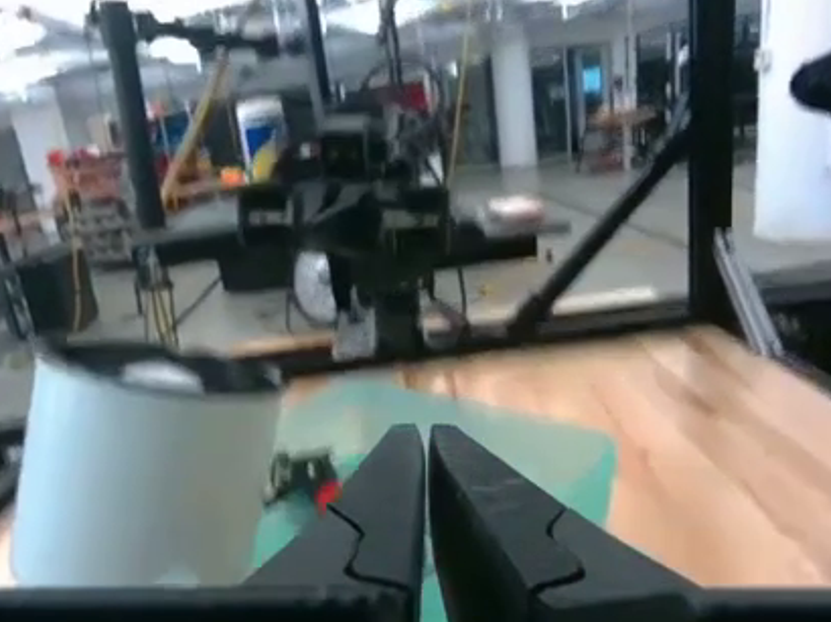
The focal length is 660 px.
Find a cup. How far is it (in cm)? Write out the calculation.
Position in the image: (153, 416)
Edges: (23, 456), (262, 490)
Apparent span = √((262 - 23)² + (490 - 456)²) = 241 px
Real span ≈ 9.6 cm
Depth = focal length × real span / apparent span = 660 × 9.6 / 241 = 26.3 cm
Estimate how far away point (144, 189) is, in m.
1.088
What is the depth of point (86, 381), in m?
0.241
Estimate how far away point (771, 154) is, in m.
3.433
